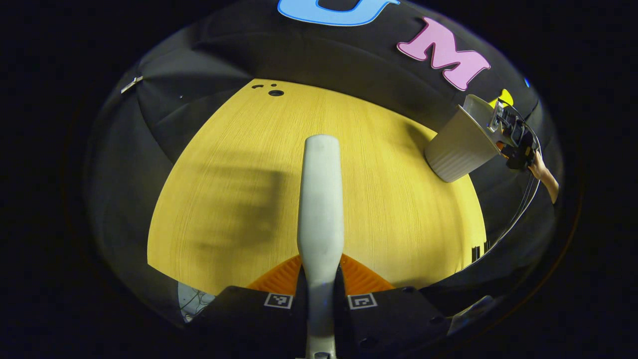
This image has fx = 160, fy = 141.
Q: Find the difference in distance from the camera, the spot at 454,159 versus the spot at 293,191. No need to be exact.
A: 8 centimeters
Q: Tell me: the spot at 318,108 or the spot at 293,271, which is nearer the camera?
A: The spot at 293,271
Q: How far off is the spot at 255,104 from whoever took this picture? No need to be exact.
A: 41 centimeters
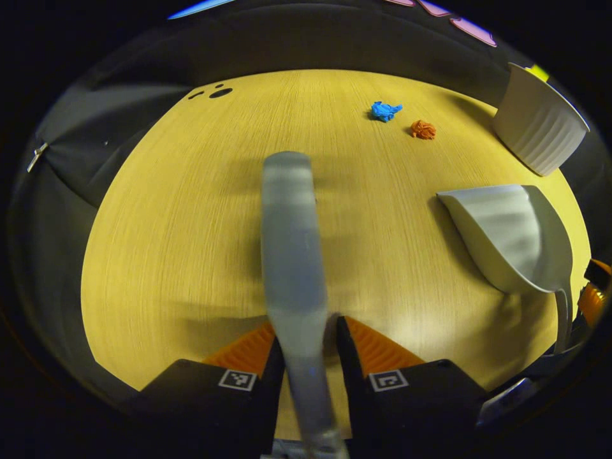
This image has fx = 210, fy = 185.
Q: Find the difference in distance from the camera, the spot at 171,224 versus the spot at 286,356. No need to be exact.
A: 9 centimeters
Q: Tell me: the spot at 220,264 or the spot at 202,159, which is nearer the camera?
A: The spot at 220,264
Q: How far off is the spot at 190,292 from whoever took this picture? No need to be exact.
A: 15 centimeters
